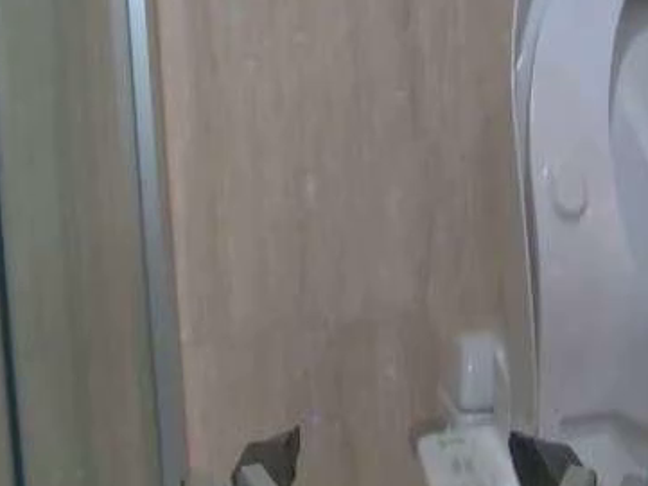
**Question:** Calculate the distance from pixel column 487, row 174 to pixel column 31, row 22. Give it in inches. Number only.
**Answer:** 22.8

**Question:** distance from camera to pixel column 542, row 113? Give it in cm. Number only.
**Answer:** 53.5

